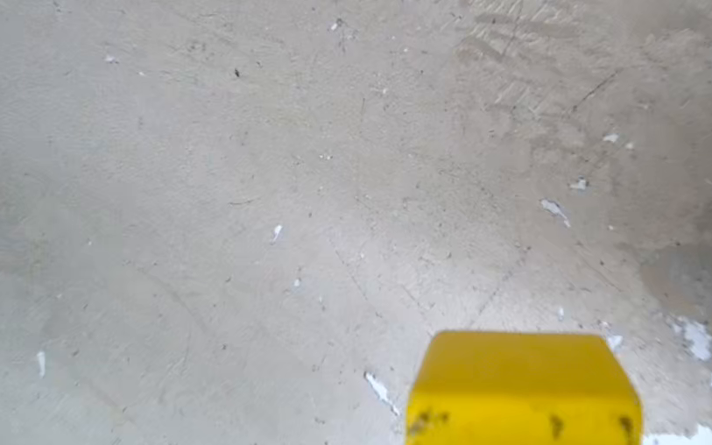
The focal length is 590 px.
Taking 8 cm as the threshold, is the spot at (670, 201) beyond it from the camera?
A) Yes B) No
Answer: A
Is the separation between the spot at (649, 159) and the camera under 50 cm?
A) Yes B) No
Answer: A
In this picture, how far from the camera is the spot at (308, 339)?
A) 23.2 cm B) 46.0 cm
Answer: A
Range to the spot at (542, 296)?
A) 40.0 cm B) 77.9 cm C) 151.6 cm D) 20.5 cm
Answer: D
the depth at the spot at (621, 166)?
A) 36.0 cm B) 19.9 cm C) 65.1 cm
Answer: B
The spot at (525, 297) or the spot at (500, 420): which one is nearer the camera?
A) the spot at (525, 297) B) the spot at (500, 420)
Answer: B
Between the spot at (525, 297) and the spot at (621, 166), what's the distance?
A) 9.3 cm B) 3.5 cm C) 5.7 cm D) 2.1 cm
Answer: C
